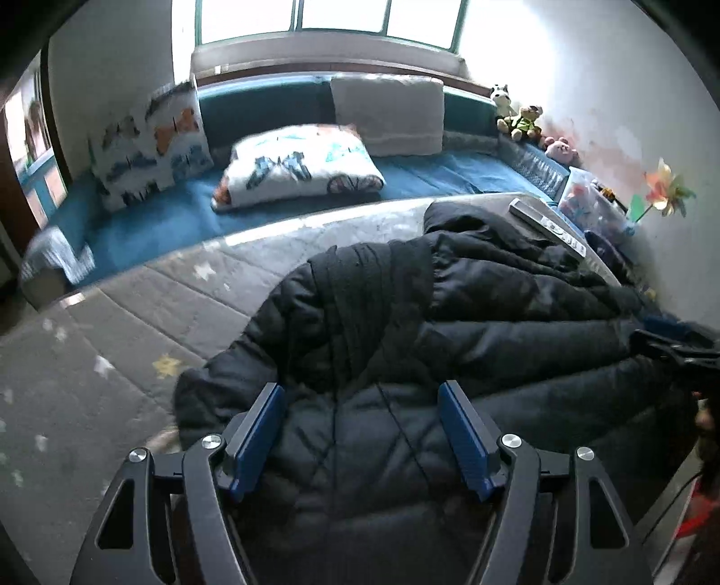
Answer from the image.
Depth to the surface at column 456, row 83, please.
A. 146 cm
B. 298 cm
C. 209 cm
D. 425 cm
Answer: A
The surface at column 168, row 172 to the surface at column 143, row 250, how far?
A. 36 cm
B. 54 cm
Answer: B
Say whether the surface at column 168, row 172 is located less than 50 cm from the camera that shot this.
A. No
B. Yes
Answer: A
